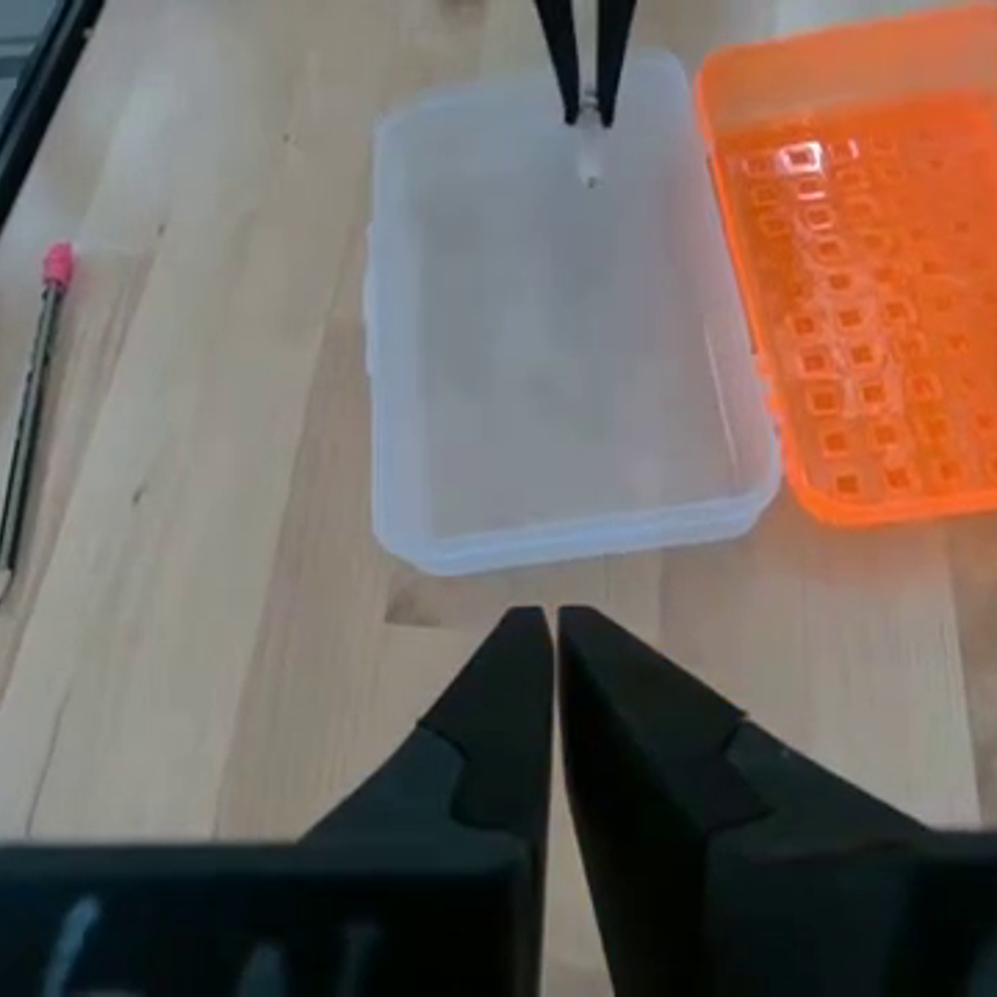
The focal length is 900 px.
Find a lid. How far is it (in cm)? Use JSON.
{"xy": [571, 416], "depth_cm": 34.1}
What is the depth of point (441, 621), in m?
0.32
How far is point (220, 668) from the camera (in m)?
0.32
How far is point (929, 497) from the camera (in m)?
0.29
